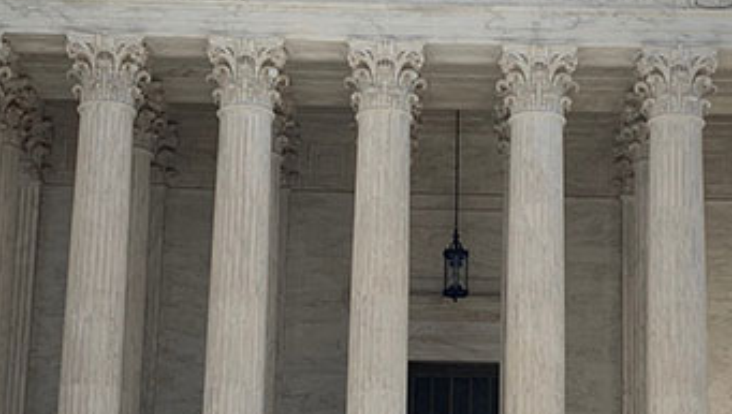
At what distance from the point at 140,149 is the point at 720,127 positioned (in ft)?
36.4

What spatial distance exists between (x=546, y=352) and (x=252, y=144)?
230 inches

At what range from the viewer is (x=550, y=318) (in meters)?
29.3

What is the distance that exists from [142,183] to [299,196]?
159 inches

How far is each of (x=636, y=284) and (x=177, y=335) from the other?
8693 mm

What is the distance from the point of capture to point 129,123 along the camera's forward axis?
101 feet

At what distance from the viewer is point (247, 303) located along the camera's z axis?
2951cm

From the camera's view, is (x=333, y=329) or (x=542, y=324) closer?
(x=542, y=324)

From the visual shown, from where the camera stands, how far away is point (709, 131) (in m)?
35.9

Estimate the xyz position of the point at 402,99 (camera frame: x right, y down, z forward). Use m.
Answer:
(0.60, -1.75, 30.74)

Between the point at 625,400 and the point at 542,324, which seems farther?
the point at 625,400

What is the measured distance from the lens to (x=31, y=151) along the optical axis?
34414mm

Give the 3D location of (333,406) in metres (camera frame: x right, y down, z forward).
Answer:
(-0.61, 3.79, 35.41)

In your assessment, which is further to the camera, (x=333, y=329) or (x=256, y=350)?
(x=333, y=329)

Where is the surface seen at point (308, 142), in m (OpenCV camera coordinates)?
(-1.13, -1.25, 36.67)

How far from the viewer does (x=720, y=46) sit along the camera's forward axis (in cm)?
3053

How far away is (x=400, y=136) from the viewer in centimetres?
3054

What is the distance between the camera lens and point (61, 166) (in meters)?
35.5

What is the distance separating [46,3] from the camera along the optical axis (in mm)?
30814

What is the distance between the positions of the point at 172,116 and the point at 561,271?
935 centimetres

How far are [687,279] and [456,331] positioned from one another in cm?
728
